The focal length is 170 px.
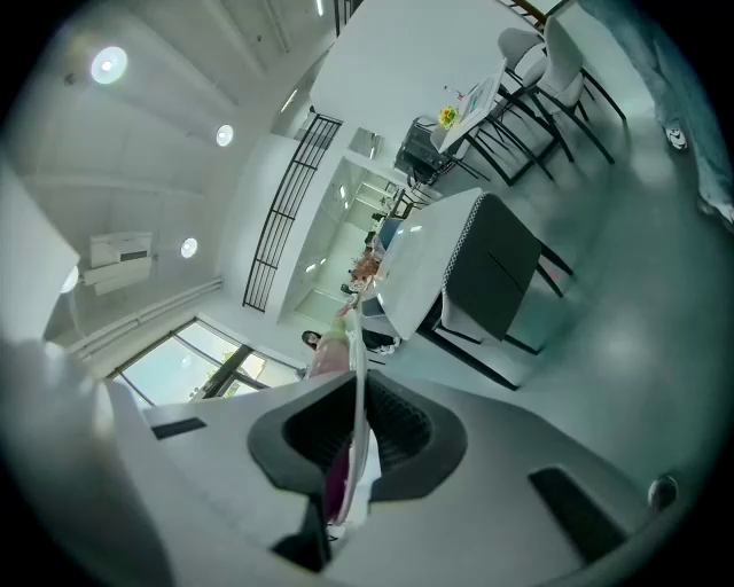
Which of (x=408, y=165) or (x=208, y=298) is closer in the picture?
(x=408, y=165)

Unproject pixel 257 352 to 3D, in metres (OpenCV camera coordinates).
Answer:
(-3.061, 1.775, 4.279)

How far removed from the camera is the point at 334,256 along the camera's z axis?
692.9 centimetres

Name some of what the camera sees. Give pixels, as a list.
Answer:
- eggplant [336, 483]
- plate [360, 377]

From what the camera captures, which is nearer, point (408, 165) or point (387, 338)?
point (387, 338)

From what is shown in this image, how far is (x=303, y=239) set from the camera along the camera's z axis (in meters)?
4.550

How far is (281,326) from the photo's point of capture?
518.8cm

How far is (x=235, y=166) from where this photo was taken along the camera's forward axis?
146.36 inches

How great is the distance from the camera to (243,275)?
4849mm

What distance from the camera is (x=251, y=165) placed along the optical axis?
3.905 m

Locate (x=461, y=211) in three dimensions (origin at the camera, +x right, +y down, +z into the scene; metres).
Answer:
(0.369, -0.303, 0.588)

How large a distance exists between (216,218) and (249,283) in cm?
226.7

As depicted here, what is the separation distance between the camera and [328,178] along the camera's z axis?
4083 millimetres

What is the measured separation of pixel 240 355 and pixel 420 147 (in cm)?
624.2

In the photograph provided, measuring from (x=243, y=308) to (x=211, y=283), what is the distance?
1.345 meters

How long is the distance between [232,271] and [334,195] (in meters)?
4.069

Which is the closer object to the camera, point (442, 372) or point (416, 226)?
point (416, 226)

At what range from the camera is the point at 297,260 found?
15.664 feet
